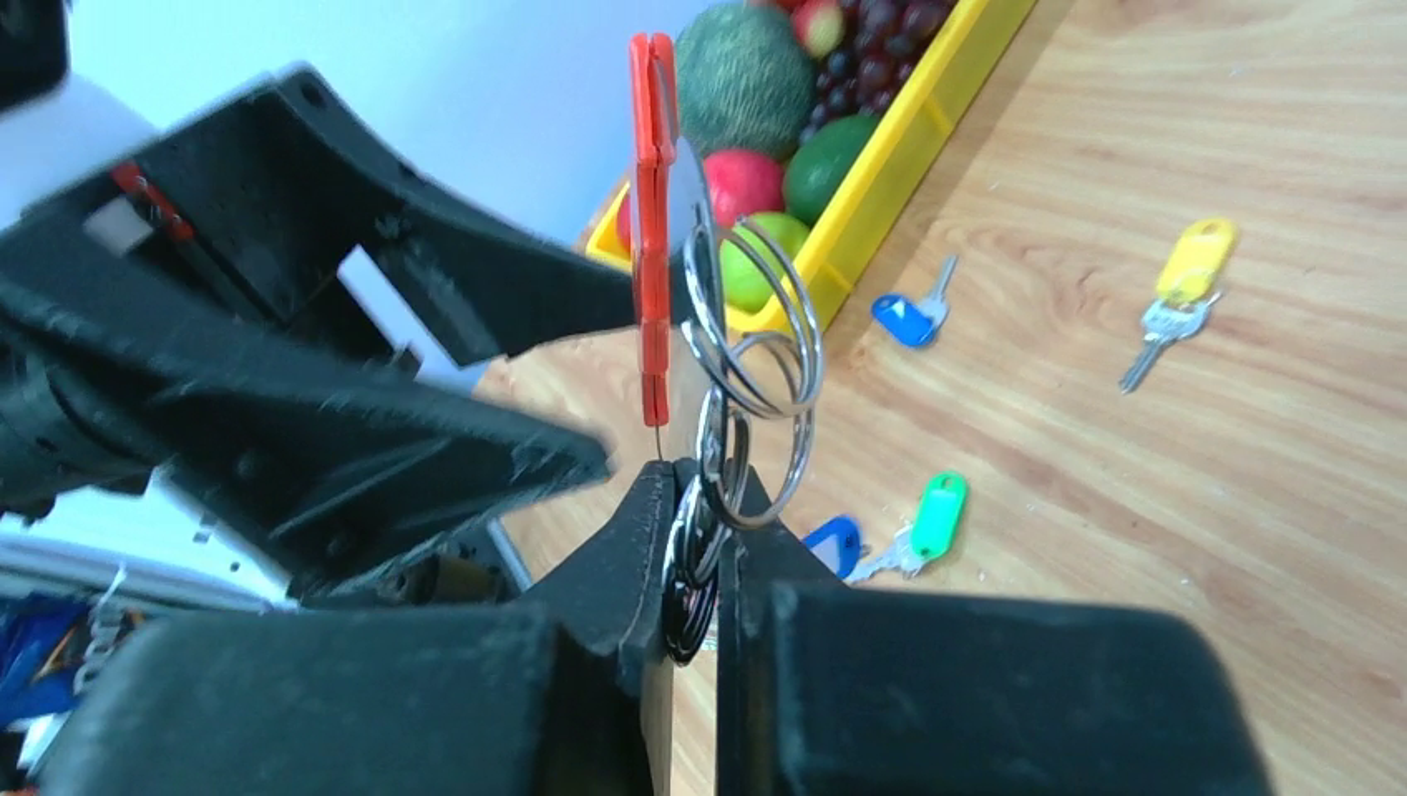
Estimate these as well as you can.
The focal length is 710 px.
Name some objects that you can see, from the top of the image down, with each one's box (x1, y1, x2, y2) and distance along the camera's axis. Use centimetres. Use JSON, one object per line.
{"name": "yellow plastic tray", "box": [586, 0, 1035, 333], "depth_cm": 44.9}
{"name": "dark purple grape bunch", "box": [801, 0, 952, 143], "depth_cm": 44.6}
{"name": "green melon", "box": [675, 3, 815, 159], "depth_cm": 49.8}
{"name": "green avocado", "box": [783, 116, 879, 226], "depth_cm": 45.5}
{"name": "red apple", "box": [704, 149, 785, 229], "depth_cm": 48.9}
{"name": "green apple", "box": [720, 212, 810, 313], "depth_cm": 44.8}
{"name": "key with yellow tag", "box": [1120, 219, 1239, 393], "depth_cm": 33.3}
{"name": "key with blue tag", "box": [871, 254, 957, 348], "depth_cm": 42.3}
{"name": "key with green tag", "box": [909, 473, 967, 562], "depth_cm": 36.2}
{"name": "key with blue tag", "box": [803, 516, 863, 579], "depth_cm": 39.5}

